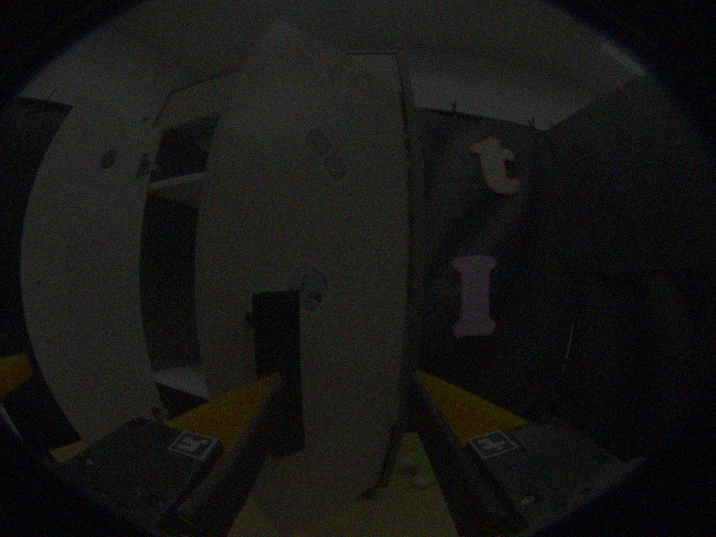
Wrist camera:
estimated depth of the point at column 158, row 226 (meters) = 0.441
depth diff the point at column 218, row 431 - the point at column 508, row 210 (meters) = -0.804
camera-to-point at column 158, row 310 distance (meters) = 0.441
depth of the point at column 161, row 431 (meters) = 0.057
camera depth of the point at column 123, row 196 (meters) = 0.317
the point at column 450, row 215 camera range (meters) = 0.928
